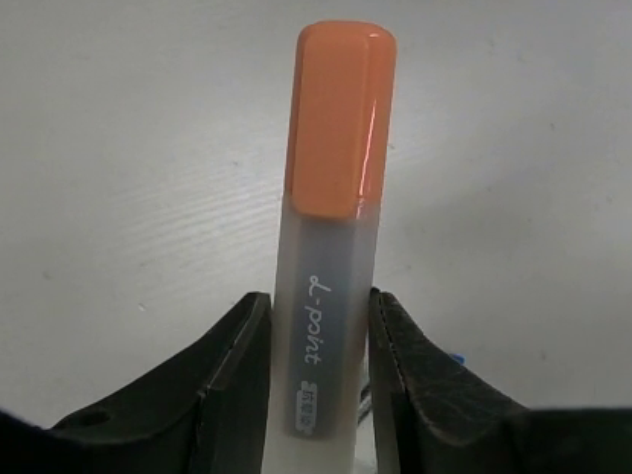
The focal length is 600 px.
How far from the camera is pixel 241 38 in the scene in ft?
0.996

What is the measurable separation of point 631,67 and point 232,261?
273mm

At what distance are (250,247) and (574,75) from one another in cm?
22.0

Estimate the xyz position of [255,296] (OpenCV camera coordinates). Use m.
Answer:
(-0.014, 0.014, 0.138)

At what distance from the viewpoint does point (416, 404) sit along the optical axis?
0.252 feet

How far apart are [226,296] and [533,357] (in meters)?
0.156

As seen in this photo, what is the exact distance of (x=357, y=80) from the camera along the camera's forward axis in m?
0.132

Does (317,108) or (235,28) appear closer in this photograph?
(317,108)

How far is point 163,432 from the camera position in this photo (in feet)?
0.205

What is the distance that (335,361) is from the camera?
0.457ft

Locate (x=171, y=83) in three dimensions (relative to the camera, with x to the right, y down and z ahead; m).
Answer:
(-0.069, -0.074, 0.290)

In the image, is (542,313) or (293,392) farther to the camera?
(542,313)

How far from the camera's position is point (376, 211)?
0.140 m

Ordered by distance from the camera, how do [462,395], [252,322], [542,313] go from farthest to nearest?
[542,313], [252,322], [462,395]

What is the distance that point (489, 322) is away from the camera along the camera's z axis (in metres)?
0.294

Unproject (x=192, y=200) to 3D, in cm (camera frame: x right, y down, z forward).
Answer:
(-5.7, -1.7, 27.7)

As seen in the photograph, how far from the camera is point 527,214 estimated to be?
0.315 metres

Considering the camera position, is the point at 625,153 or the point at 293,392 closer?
the point at 293,392

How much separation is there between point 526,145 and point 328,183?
225 mm

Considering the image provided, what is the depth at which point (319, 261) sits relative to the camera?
13.8 cm

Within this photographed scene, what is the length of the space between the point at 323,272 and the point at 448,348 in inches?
6.55

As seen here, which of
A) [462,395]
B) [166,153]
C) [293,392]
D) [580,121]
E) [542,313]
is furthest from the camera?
[580,121]
